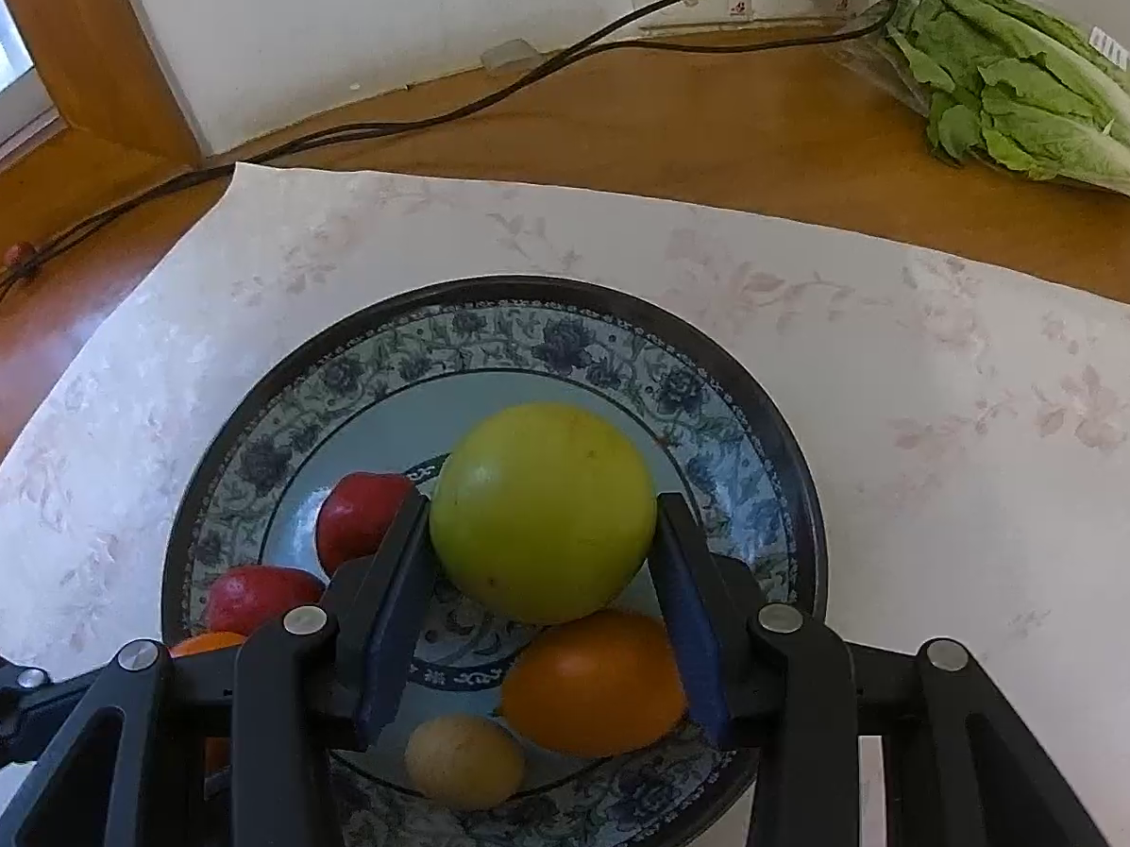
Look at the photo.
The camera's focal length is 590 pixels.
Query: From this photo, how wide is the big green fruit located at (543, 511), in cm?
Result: I'd estimate 4.1 centimeters.
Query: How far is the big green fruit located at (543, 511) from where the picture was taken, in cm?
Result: It's roughly 9.6 centimeters from the lens.
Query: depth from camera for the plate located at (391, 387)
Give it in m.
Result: I'd estimate 0.182 meters.
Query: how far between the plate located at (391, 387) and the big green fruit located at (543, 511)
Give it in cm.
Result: Best guess: 10.0 centimeters.
